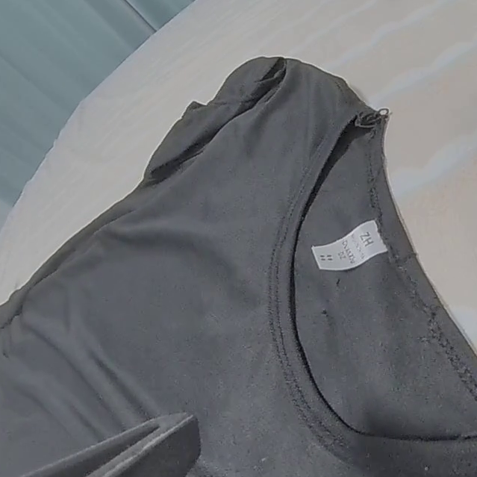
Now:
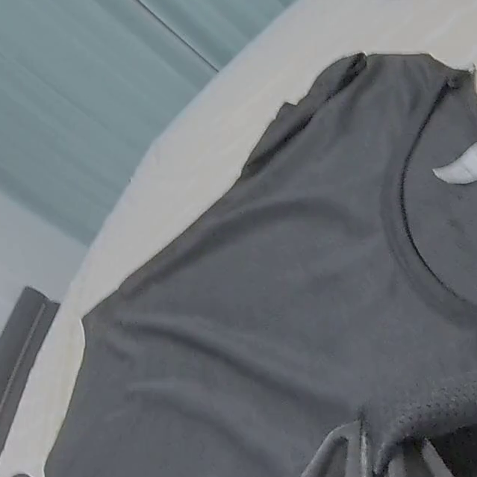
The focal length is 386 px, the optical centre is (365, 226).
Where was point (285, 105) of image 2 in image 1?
[194, 105]
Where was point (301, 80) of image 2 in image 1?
[220, 71]
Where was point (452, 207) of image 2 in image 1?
[331, 294]
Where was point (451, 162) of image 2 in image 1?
[336, 238]
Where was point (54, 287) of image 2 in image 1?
out of view
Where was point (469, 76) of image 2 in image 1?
[379, 120]
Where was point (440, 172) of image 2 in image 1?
[318, 251]
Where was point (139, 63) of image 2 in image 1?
[72, 15]
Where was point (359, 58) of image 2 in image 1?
[278, 64]
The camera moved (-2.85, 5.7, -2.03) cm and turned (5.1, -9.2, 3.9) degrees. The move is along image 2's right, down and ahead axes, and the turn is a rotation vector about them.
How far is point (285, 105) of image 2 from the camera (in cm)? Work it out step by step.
Match in image 1: (194, 105)
Lens distortion: too large to triangulate
Estimated depth: about 40.4 cm
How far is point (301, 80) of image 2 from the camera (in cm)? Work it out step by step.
Match in image 1: (220, 71)
Lens distortion: too large to triangulate
Estimated depth: about 49.8 cm
